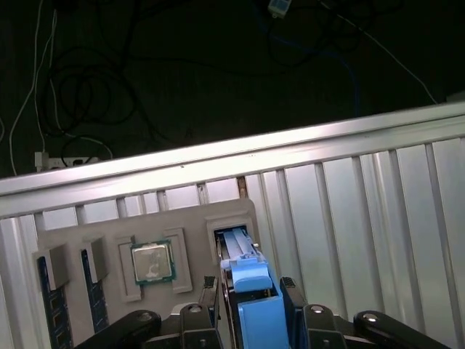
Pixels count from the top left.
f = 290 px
Prompt: What's the grasp width for the processor chip, in metres? Tell me briefly.
Response: The span of the processor chip from edge to edge is 0.034 m.

Prompt: So how far away from us is the processor chip in this picture, in metres? Tell me briefly.
Response: The distance between the lens and the processor chip is 0.261 m.

